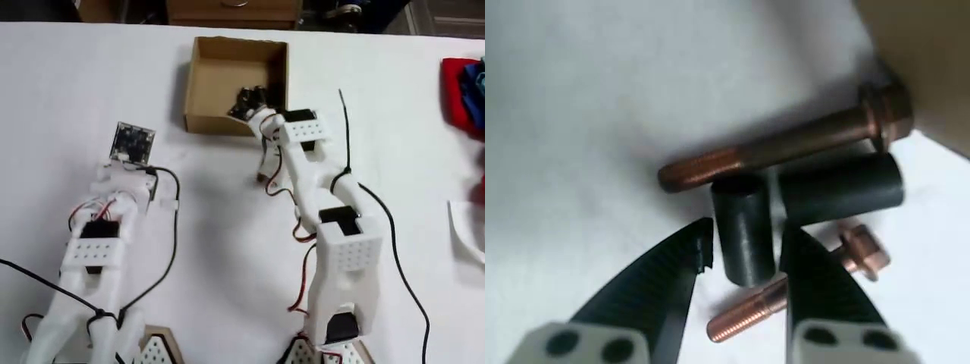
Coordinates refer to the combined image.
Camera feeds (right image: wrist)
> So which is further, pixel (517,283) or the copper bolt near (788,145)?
Pixel (517,283)
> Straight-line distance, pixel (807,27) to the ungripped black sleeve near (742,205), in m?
0.055 m
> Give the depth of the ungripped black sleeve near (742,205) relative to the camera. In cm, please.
10.3 cm
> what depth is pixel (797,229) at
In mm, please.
119 mm
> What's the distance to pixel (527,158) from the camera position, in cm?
11.2 cm
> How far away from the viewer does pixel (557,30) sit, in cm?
9.7 cm
